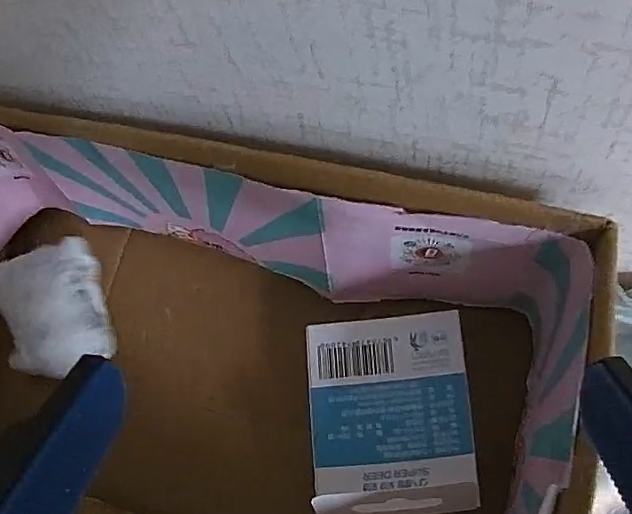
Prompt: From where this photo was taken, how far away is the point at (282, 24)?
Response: roughly 0.136m

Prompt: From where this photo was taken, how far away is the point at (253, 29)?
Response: roughly 0.141m

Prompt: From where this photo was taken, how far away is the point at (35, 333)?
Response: roughly 0.245m

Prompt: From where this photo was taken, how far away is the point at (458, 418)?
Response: roughly 0.206m

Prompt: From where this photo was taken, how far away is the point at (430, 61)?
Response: roughly 0.132m

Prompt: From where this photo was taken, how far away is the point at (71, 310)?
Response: roughly 0.249m

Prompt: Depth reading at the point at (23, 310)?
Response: roughly 0.243m

